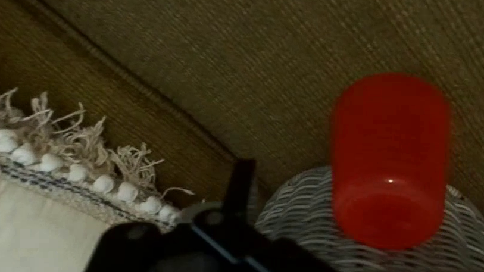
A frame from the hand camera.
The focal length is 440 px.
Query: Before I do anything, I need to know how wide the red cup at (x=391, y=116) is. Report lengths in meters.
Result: Close to 0.065 meters.
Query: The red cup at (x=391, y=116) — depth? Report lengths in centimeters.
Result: The depth is 24.5 centimeters.
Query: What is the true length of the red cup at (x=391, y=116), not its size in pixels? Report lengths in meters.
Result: Roughly 0.103 meters.
